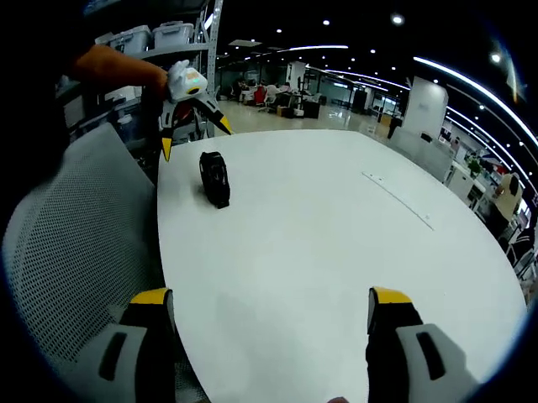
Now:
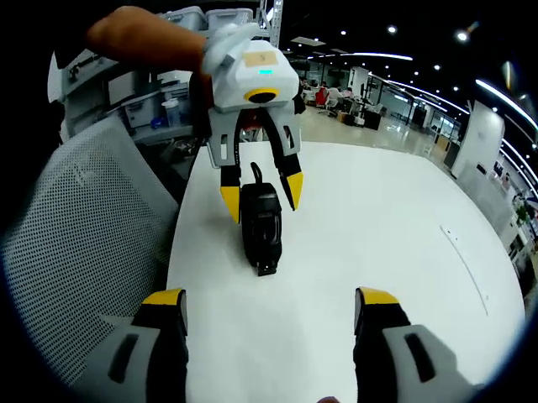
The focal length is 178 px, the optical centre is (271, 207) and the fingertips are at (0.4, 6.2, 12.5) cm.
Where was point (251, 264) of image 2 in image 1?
[212, 202]
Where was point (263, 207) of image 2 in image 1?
[214, 161]
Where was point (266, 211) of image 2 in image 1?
[216, 163]
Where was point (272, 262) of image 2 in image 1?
[225, 196]
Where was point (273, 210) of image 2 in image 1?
[220, 163]
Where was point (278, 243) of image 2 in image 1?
[228, 184]
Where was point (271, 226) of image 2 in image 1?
[221, 171]
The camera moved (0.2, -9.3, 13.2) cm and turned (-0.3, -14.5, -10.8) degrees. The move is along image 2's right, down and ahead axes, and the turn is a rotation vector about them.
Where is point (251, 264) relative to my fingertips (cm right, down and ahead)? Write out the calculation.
Same point in image 1: (212, 202)
Lens distortion: small
Corrected for the turn = (212, 202) rotated by (0.3, 14.5, 10.8) degrees = (261, 195)
Shift in y = 195 - 264 = -69 px
Pixels from centre = 195 - 207 = -12 px
Depth = (focal length × move down - pixels from centre × move ahead) / shift = (178 × (-9.3) - (-12) × 13.2) / (-69) = (-1655.4 - (-158.4)) / (-69) = -1497 / (-69) = 21.7 cm
Right of the camera ≈ -2.5 cm
Down from the camera ≈ 7.2 cm
From the fingertips = (right, down, depth) - fingertips = (-2.5, 7.2, 21.7) - (0.4, 6.2, 12.5) = (-2.9, 1.0, 9.2) cm
If I closed now, would that point be between the fingertips? no
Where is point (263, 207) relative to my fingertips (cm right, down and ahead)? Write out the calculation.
Same point in image 1: (214, 161)
Lens distortion: too large to triangulate
Depth by eye ≈ 19.2 cm
Right of the camera = (x - centre x) × depth / focal length = (263 - 271) × 19.2 / 178 = -0.9 cm
Down from the camera = (y - centre y) × depth / focal length = (207 - 207) × 19.2 / 178 = 0.0 cm
From the fingertips = (right, down, depth) - fingertips = (-0.9, 0.0, 19.2) - (0.4, 6.2, 12.5) = (-1.3, -6.2, 6.7) cm
If I closed now, would that point be between the fingertips? no
